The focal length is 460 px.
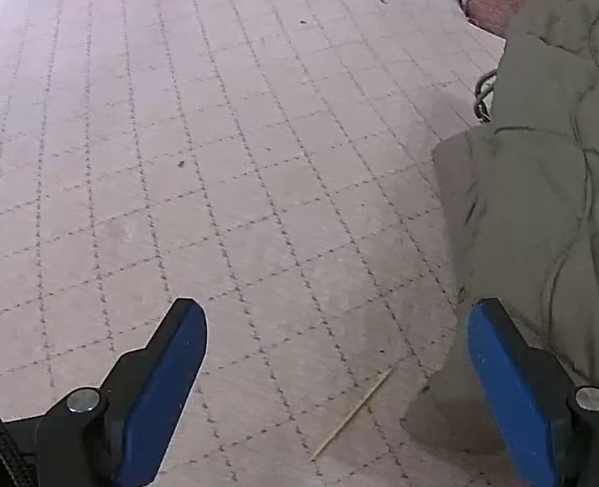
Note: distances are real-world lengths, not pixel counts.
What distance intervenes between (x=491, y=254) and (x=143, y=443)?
128 mm

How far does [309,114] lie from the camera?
0.324 metres

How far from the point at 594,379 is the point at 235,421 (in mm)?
148

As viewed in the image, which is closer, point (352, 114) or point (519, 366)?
point (519, 366)

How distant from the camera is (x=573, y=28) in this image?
233 millimetres

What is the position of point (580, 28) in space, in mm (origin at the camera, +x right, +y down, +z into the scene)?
(178, -133, 231)

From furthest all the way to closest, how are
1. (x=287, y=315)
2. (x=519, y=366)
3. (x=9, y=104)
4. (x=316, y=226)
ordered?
1. (x=9, y=104)
2. (x=316, y=226)
3. (x=287, y=315)
4. (x=519, y=366)

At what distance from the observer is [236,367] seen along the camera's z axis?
213mm

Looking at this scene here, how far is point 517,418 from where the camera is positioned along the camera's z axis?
81mm

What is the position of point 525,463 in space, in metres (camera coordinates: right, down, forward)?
(0.041, 0.043, 0.073)

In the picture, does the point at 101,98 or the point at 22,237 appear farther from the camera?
the point at 101,98

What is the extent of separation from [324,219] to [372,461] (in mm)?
138

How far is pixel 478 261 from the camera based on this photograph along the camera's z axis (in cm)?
15.5

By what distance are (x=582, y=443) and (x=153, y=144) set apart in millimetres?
289

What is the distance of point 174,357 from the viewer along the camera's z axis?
98mm

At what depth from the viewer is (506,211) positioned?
0.167 metres

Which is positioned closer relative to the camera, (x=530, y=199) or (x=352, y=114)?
(x=530, y=199)

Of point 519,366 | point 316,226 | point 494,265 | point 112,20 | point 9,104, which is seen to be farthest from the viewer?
point 112,20

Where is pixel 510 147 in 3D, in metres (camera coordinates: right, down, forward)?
(0.095, -0.042, 0.190)

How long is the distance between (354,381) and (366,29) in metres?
0.326

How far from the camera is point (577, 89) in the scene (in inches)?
8.12

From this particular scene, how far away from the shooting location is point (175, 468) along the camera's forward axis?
18.2cm

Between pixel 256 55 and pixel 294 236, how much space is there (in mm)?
185
